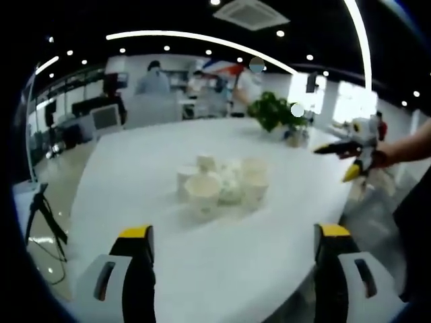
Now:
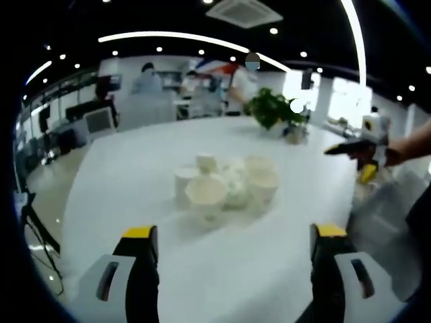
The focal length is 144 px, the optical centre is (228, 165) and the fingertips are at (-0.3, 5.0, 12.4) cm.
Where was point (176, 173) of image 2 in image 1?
[178, 171]
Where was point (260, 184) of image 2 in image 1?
[253, 182]
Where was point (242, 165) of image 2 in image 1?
[239, 166]
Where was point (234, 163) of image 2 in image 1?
[231, 163]
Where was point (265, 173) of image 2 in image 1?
[258, 174]
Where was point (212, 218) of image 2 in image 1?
[207, 211]
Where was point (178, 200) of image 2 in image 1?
[178, 194]
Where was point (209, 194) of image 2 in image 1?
[205, 189]
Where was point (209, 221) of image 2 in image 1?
[205, 213]
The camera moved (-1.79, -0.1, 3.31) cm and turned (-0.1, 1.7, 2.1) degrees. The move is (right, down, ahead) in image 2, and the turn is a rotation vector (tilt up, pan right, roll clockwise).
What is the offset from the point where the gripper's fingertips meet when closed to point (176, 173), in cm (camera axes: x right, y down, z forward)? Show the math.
Same point in image 1: (178, 171)
Lens distortion: small
Without the rotation = (178, 171) rotated by (0.1, -1.7, -2.1) degrees = (173, 173)
Disparity in x = 173 − 176 = -3 px, too small to triangulate
Depth by eye ≈ 27.0 cm
Right of the camera ≈ -10.4 cm
Down from the camera ≈ 1.7 cm
Offset = (right, down, depth) − fingertips = (-10.4, 1.7, 27.0) − (-0.3, 5.0, 12.4) = (-10.1, -3.3, 14.6) cm
If I closed now, would that point be between the fingertips? no
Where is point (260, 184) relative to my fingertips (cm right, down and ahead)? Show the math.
Same point in image 1: (253, 182)
Lens distortion: too large to triangulate
Depth by eye ≈ 27.1 cm
Right of the camera ≈ 6.2 cm
Down from the camera ≈ 3.6 cm
Offset = (right, down, depth) − fingertips = (6.2, 3.6, 27.1) − (-0.3, 5.0, 12.4) = (6.5, -1.4, 14.7) cm
If I closed now, would that point be between the fingertips? no
